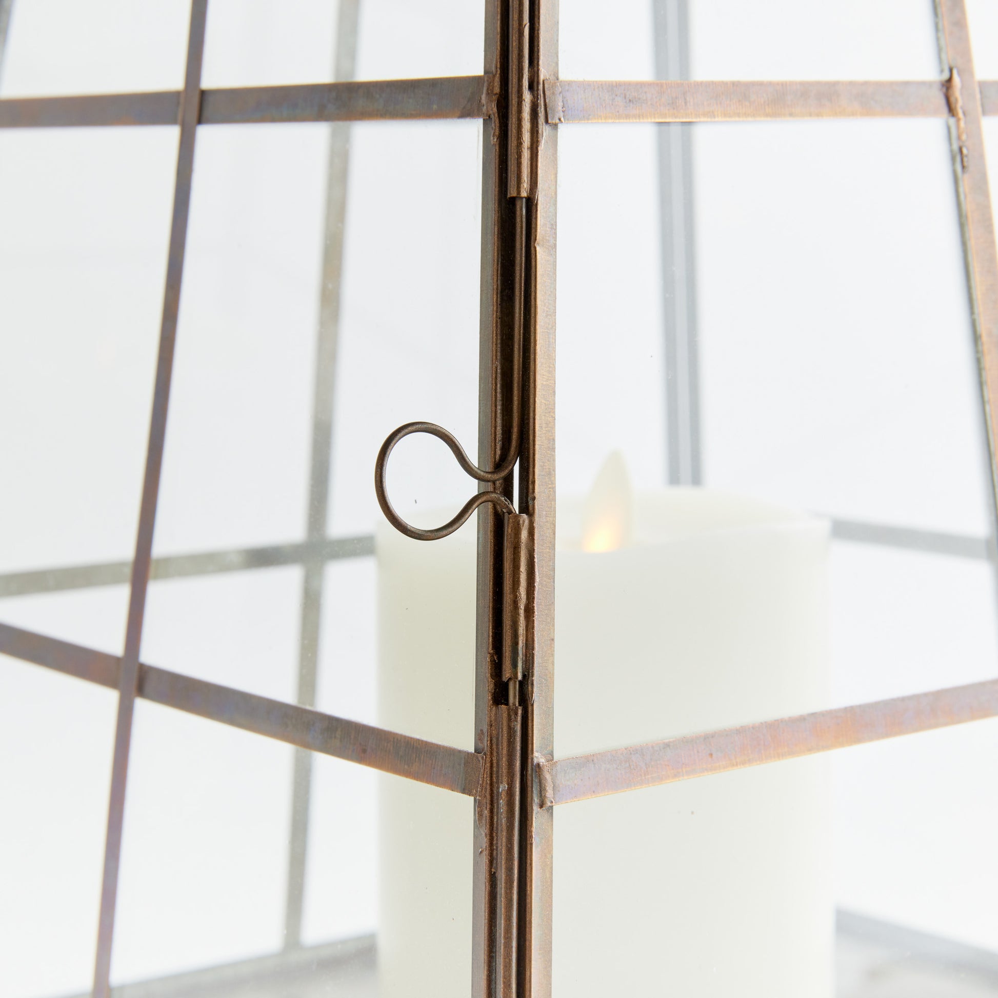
What's the distance to the spot at pixel (374, 31) from the camera position?
=> About 11.1 inches.
Estimate, in the real 3D scene, the distance from the spot at pixel (374, 31) to the spot at pixel (574, 455).
=> About 3.3 inches.
Depth to the metal hinge located at (514, 603), please.
=> About 10.5 inches.
